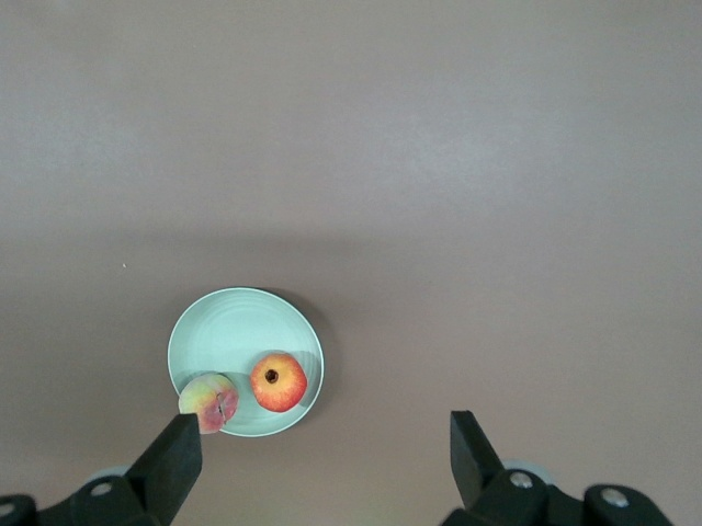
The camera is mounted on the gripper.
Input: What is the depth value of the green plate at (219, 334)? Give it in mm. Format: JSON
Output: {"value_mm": 616}
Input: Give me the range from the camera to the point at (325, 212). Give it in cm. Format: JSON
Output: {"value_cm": 58.4}
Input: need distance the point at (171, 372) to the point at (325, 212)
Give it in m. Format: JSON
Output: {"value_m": 0.318}
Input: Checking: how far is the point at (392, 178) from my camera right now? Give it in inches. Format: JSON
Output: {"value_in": 22.5}
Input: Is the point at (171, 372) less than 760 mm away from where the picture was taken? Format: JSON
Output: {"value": true}
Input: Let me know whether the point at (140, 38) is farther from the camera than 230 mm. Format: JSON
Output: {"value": true}
